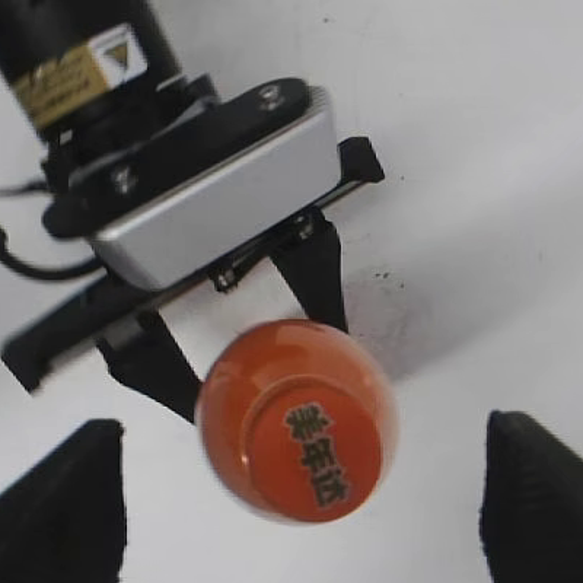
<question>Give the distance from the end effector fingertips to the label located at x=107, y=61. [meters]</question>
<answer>0.179 m in a straight line.</answer>
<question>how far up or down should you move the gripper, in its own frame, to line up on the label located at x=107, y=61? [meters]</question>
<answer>It's 0.053 m up in the gripper's frame.</answer>
